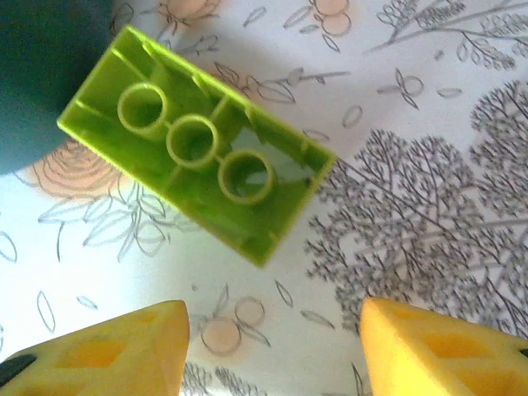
Prompt: From the wrist camera view, is the lime green plastic brick near [201, 145] on the gripper's left side?
Response: yes

Prompt: Figure out if the end effector must move up or down in its own image frame to point at the lime green plastic brick near [201, 145].
Response: up

Prompt: Tool tip moves 0.01 metres along its heading. Still short of the lime green plastic brick near [201, 145] afterwards?
Response: yes

